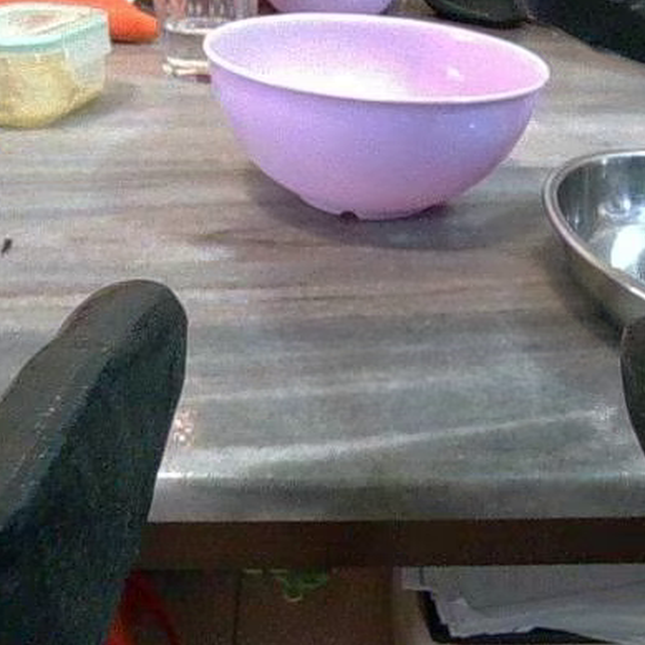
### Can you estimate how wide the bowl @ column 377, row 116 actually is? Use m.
0.113

